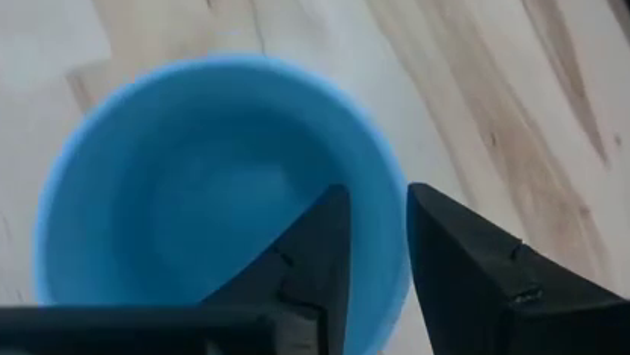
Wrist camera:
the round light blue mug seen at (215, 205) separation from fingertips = 9.1 centimeters
